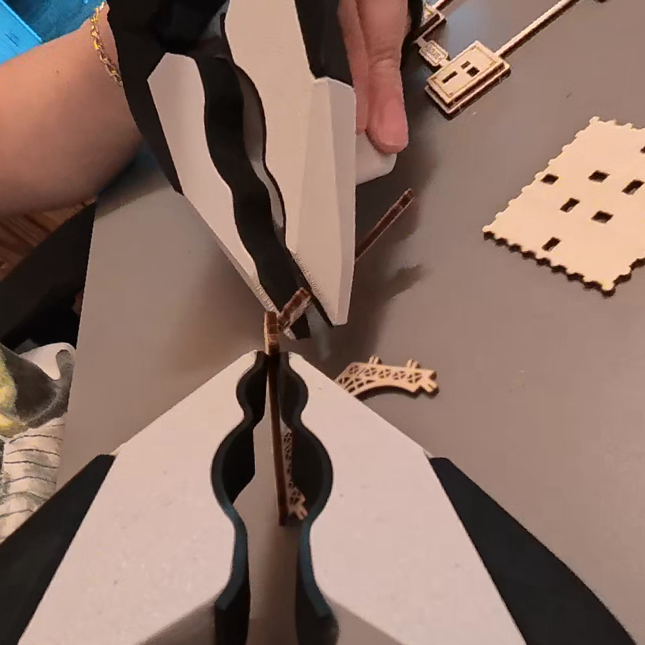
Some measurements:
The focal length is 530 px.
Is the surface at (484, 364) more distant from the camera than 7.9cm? yes
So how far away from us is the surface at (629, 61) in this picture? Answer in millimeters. roughly 193mm
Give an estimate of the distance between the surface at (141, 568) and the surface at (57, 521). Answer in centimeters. roughly 1.7cm
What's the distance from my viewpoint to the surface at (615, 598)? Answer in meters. roughly 0.111m
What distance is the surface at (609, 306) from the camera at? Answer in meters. roughly 0.150m
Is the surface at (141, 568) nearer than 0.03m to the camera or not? no
